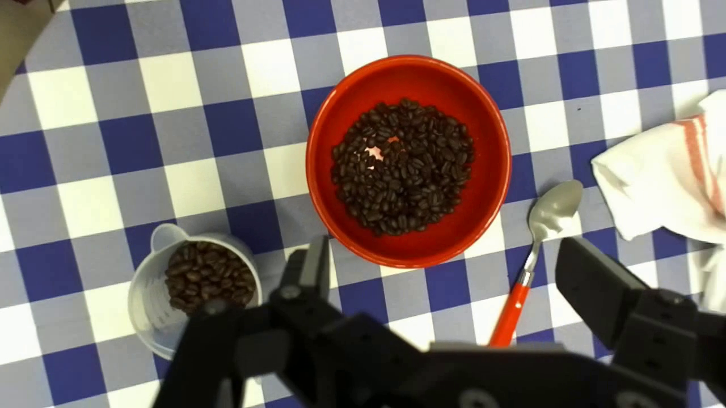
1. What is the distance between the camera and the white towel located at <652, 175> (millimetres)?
Its depth is about 403 mm.
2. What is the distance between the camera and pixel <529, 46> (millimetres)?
Its depth is about 384 mm.
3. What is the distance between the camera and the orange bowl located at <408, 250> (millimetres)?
Its depth is about 352 mm.
